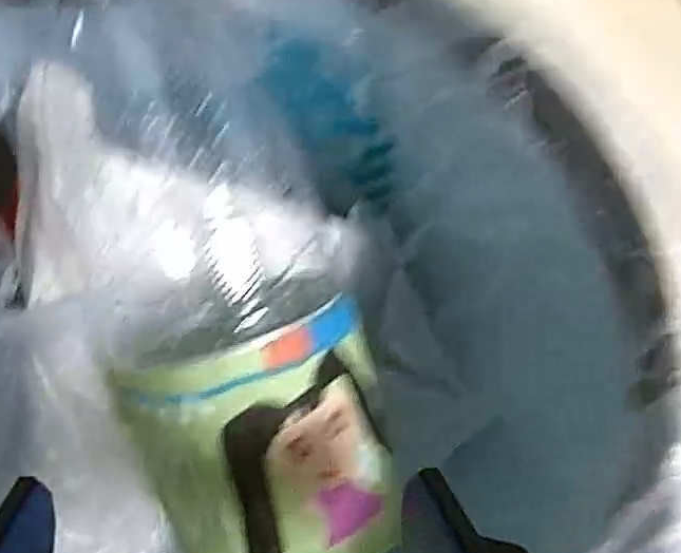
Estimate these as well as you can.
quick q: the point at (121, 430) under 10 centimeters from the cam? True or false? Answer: false
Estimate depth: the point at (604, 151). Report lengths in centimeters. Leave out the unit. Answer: 14.5
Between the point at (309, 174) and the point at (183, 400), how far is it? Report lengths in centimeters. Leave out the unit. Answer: 9.9
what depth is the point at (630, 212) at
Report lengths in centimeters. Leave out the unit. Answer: 14.1
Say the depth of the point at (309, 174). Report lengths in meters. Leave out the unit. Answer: 0.220
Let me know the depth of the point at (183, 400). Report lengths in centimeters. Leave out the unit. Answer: 14.9
